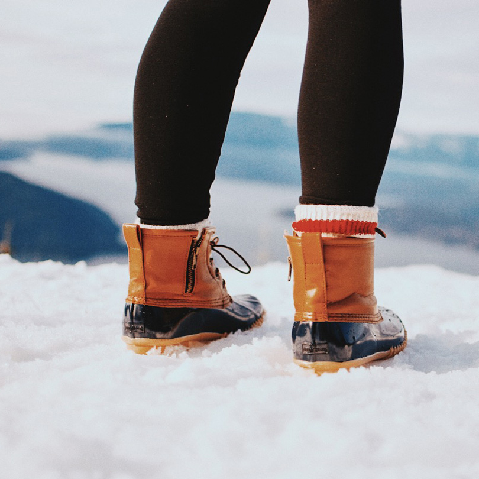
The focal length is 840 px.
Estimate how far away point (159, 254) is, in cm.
120.9
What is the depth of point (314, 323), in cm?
113.1
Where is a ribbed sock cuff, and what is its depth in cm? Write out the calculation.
Position in the image: (336, 220)
Endpoints: (296, 217), (377, 221)
Apparent size = sqrt((377 - 296)^2 + (221 - 217)^2) = 81 px
Physical size ≈ 10.7 cm
Distance from the camera = focal length * physical size / apparent size = 840 * 10.7 / 81 = 111.0 cm
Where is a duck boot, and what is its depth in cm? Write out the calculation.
Position in the image: (180, 291)
Endpoints: (122, 230), (228, 333)
Apparent size = sqrt((228 - 122)^2 + (333 - 230)^2) = 148 px
Physical size ≈ 21.5 cm
Distance from the camera = focal length * physical size / apparent size = 840 * 21.5 / 148 = 122.0 cm
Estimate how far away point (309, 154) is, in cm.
110.2
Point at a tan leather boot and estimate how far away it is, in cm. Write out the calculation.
Position in the image: (339, 304)
Endpoints: (316, 233), (358, 364)
Apparent size = sqrt((358 - 316)^2 + (364 - 233)^2) = 138 px
Physical size ≈ 18.7 cm
Distance from the camera = focal length * physical size / apparent size = 840 * 18.7 / 138 = 113.8 cm
